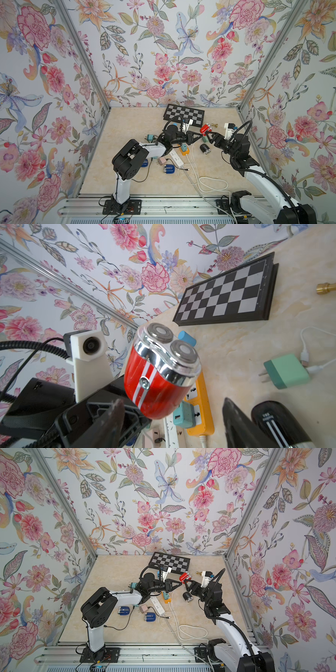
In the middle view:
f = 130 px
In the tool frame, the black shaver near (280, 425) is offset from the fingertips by 14.9 cm right, 9.8 cm down and 4.7 cm forward.
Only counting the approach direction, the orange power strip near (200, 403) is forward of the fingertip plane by 12.6 cm.
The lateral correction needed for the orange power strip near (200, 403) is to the right.
